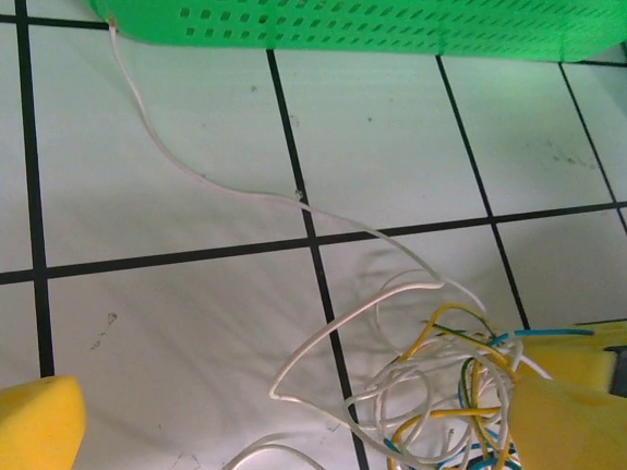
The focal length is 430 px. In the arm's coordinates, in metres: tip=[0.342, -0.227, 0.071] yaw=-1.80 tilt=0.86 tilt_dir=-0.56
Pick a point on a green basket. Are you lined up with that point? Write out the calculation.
Green basket: at (537, 19)
Where the gripper would land if it went straight down: (229, 397)
Offset right in the image ≈ 0.124 m
Offset up in the image ≈ 0.165 m
Image right, in the arm's axes = (cos(yaw), sin(yaw)) = (cos(-1.80), sin(-1.80)) = (-0.227, -0.974)
Image up, in the arm's axes = (-sin(yaw), cos(yaw)) = (0.974, -0.227)
Move = offset right × image right + offset up × image up = 0.124 × (-0.227, -0.974) + 0.165 × (0.974, -0.227) = (0.133, -0.158) m
Goal = tip + move = (0.342, -0.227) + (0.133, -0.158) = (0.475, -0.385) m
Distance to move = √(0.133² + (-0.158)²) = 0.207 m
Lined up (within 0.02 m)? 0.207 ≥ 0.02, so no
